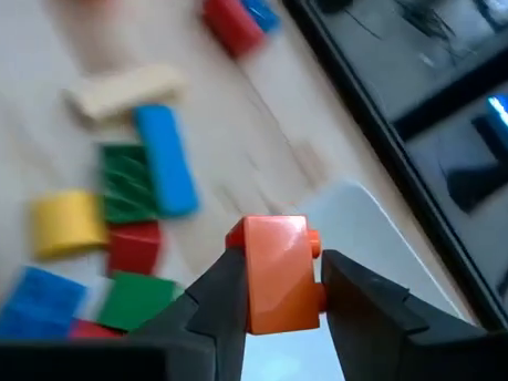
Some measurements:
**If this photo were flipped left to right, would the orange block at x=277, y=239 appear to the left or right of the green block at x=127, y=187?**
left

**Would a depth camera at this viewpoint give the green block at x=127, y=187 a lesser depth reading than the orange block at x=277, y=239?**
no

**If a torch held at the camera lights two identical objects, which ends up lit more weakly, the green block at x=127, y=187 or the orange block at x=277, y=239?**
the green block

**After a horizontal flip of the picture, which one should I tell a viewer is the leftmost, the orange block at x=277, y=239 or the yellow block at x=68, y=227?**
the orange block

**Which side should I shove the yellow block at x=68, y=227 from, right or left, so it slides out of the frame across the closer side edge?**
right

